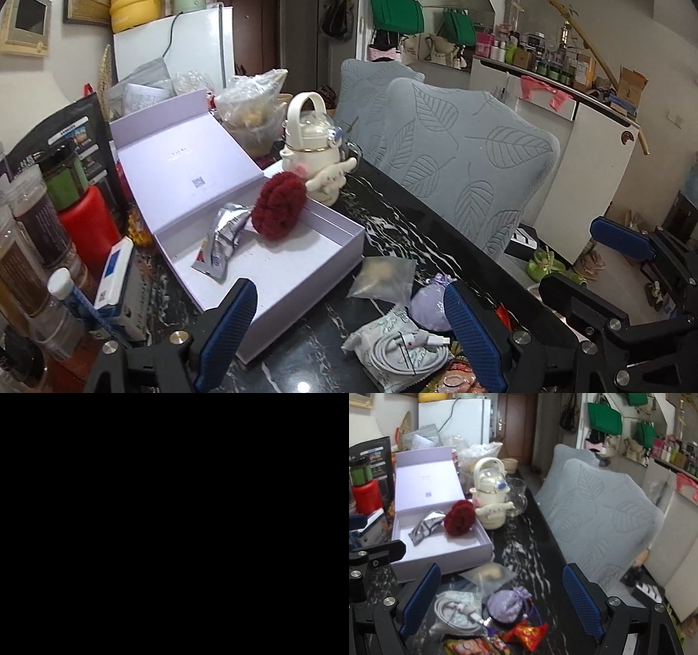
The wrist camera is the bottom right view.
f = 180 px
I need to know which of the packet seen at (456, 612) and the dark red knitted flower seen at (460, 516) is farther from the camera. dark red knitted flower
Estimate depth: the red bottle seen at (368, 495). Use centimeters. 39.9
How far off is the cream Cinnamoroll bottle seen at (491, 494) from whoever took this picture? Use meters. 0.449
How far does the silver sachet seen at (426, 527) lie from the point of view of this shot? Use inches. 17.6
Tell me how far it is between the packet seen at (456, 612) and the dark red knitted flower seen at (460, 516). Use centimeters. 25.0
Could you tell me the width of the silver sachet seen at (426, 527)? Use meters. 0.047
